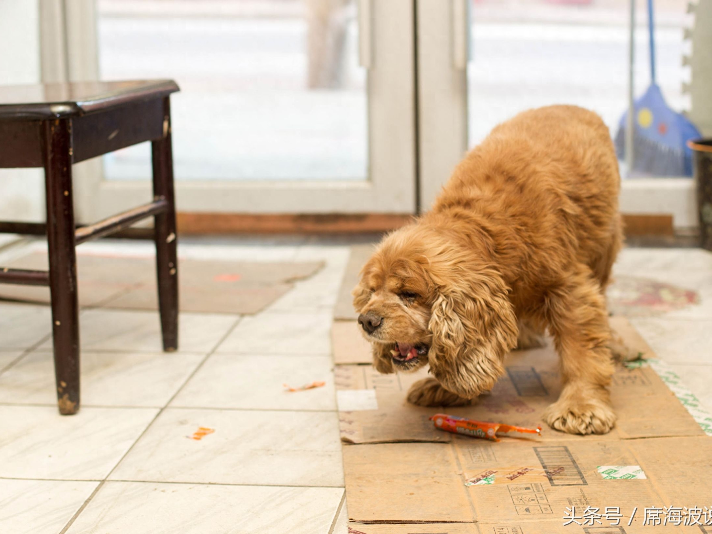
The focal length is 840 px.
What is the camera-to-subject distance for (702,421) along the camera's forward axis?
2.14 m

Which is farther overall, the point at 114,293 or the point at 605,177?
the point at 114,293

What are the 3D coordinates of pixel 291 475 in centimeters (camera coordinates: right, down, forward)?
(-15, 49, 197)

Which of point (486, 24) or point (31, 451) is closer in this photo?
point (31, 451)

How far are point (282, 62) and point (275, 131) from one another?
35 cm

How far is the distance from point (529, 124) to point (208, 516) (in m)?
1.40

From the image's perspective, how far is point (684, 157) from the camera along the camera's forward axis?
4091mm

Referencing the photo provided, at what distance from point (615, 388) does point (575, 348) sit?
10.3 inches

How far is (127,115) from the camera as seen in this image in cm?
242

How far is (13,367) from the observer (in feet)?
8.69

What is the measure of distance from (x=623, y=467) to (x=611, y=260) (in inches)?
33.7

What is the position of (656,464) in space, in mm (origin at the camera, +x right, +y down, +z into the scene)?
(695, 456, 1933)

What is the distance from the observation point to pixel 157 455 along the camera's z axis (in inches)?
81.6

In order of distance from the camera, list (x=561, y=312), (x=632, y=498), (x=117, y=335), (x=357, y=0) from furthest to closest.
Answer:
1. (x=357, y=0)
2. (x=117, y=335)
3. (x=561, y=312)
4. (x=632, y=498)

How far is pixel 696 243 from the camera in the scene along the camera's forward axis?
3.97 metres

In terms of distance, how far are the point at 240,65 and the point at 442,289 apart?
110 inches

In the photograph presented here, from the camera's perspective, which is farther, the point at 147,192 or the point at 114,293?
the point at 147,192

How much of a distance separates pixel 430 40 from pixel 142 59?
150 cm

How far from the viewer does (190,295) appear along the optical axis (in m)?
3.36

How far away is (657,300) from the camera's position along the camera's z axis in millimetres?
3196

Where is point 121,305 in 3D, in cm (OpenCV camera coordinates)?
(-91, 15, 325)

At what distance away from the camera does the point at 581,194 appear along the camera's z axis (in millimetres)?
2264

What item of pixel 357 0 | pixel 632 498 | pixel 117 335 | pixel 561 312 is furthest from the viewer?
pixel 357 0
